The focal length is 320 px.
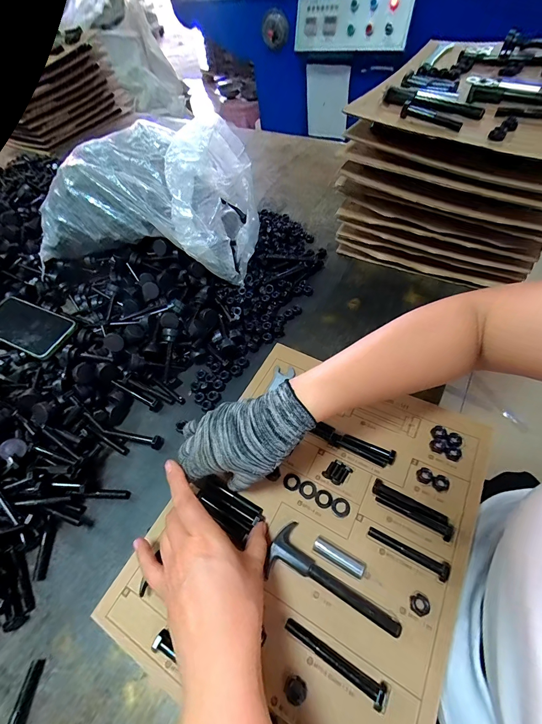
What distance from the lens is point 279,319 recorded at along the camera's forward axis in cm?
51.0

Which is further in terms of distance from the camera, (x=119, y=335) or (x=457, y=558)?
(x=119, y=335)

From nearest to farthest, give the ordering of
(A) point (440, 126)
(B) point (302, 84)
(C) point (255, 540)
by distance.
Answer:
1. (C) point (255, 540)
2. (A) point (440, 126)
3. (B) point (302, 84)

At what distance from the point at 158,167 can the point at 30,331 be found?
12.75 inches

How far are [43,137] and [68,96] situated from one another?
0.15 metres

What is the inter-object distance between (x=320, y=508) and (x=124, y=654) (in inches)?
9.02

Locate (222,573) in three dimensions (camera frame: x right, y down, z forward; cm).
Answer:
(-3.8, 16.6, 24.9)

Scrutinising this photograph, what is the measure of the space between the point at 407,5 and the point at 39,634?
66.60 inches

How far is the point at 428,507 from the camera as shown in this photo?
1.113 ft

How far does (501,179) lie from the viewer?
14.80 inches

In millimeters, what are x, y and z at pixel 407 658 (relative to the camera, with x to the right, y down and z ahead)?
(117, 254, 273)

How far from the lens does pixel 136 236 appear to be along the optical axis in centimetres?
52.1

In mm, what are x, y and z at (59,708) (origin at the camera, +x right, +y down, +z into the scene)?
(-187, 306, 281)

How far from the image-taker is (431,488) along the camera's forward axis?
35.0 cm

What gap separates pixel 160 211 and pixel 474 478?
562 millimetres

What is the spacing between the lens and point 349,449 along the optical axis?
0.38 m

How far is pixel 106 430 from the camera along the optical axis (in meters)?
0.41

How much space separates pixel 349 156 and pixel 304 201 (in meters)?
0.29

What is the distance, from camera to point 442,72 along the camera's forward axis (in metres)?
0.47

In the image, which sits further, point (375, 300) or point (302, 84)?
point (302, 84)

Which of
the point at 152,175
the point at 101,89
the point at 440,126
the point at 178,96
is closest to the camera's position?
the point at 440,126

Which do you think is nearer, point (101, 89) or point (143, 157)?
point (143, 157)

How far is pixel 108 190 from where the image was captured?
1.587 ft
